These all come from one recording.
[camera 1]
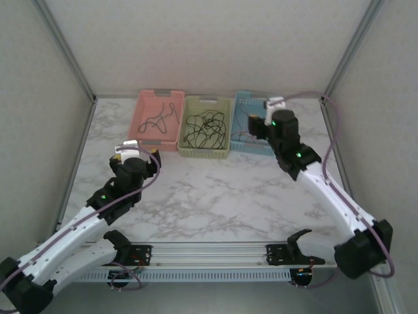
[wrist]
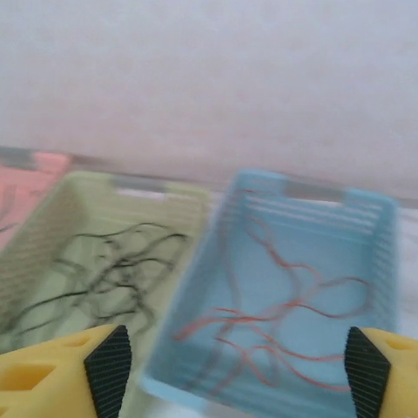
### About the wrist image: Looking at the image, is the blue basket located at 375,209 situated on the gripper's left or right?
Right

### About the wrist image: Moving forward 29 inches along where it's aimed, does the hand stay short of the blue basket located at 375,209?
No

